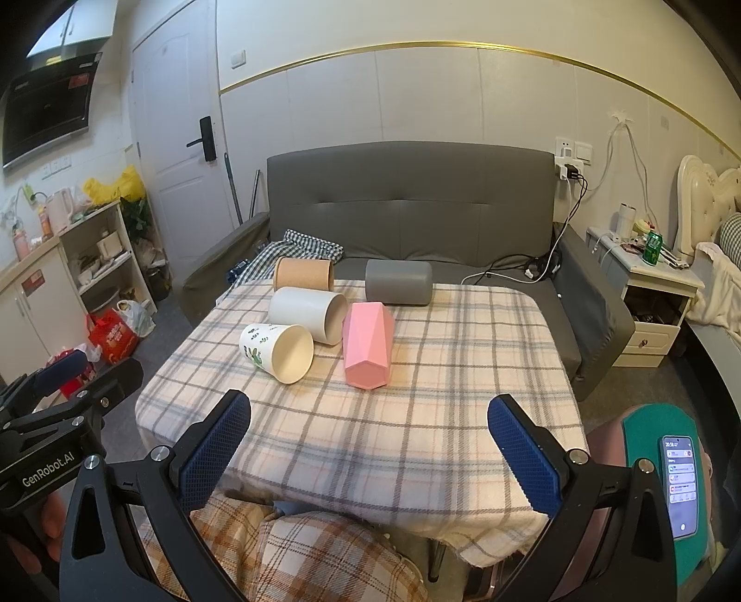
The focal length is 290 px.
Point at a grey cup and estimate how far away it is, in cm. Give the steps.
Position in the image: (398, 282)
Edge pixels: (364, 281), (432, 284)
Apparent size = sqrt((432 - 364)**2 + (284 - 281)**2) = 68 px
Real size ~ 10.3 cm
Distance from the camera = focal length * real size / apparent size = 290 * 10.3 / 68 = 43.9 cm
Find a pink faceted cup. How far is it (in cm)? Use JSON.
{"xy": [367, 343], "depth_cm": 31.0}
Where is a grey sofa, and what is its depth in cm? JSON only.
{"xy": [407, 199], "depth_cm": 98.1}
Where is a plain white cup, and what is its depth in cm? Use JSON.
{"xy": [308, 314], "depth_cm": 36.1}
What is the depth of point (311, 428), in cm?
28.2
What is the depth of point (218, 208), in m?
1.361
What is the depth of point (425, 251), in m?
1.042
